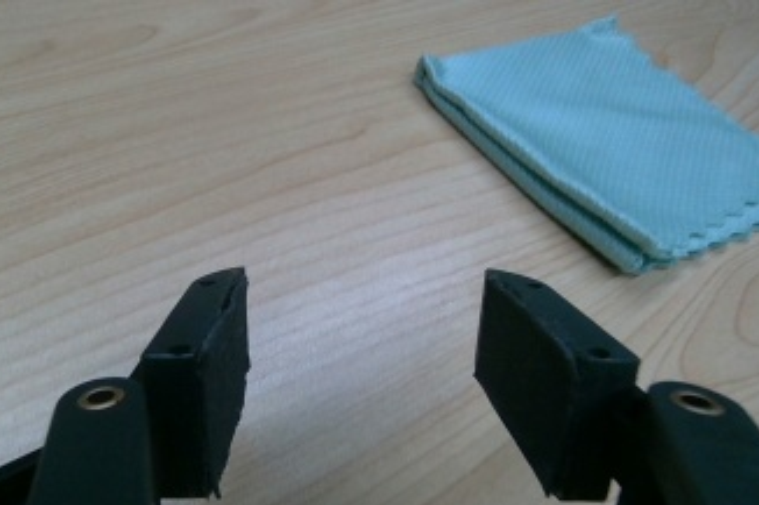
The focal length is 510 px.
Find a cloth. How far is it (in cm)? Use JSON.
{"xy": [634, 161], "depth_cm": 20.1}
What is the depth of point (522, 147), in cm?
18.5
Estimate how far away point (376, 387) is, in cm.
13.2
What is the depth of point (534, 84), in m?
0.224
